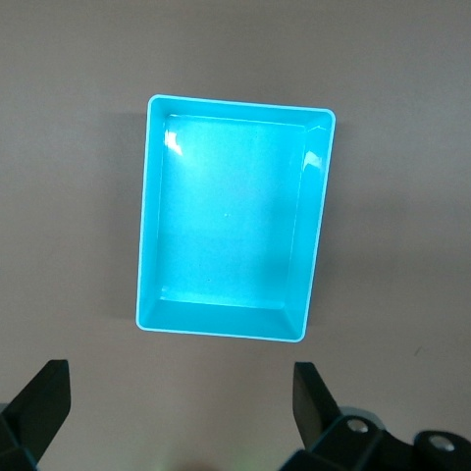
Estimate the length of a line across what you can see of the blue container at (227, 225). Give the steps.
Physical size: about 24.5 cm
Edge pixels: (142, 211), (320, 226)
Size in pixels = sqrt((320 - 142)^2 + (226 - 211)^2) = 179 px
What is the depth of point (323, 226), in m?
0.615
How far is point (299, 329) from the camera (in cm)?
55.2
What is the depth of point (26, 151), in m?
0.592
